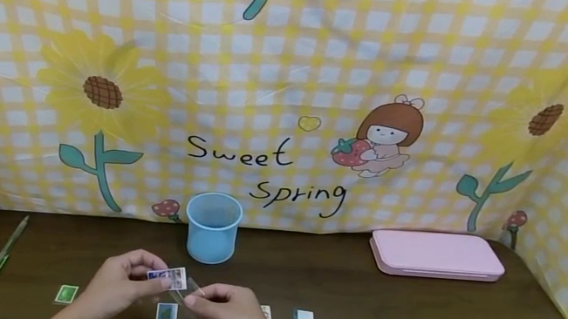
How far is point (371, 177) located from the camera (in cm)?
71.3

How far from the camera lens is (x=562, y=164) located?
775 millimetres

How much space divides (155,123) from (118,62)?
0.110 m

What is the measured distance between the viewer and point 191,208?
2.368 feet

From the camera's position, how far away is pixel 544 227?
2.656 feet

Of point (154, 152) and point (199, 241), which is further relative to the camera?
point (199, 241)

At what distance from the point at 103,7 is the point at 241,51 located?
17.1 cm

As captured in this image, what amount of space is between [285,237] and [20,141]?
1.603 feet

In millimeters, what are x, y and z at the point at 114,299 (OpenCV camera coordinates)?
(-190, 176, 463)

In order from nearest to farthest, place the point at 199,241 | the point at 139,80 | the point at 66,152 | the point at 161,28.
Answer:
the point at 161,28, the point at 139,80, the point at 66,152, the point at 199,241

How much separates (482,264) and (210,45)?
606 millimetres

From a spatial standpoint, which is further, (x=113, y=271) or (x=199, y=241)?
(x=199, y=241)

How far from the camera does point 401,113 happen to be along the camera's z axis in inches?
24.97

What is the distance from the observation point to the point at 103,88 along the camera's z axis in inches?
21.37

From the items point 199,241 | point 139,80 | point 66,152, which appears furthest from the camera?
point 199,241

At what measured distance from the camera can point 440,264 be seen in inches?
30.16

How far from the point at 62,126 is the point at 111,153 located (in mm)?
87

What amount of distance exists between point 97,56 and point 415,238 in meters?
0.628

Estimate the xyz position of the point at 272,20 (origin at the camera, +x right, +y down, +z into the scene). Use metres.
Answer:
(-0.014, -0.185, 0.506)

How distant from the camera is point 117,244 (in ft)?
2.288

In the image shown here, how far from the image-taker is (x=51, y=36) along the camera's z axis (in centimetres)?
49.3

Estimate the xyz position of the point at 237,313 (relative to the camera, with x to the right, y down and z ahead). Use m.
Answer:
(-0.056, 0.200, 0.502)
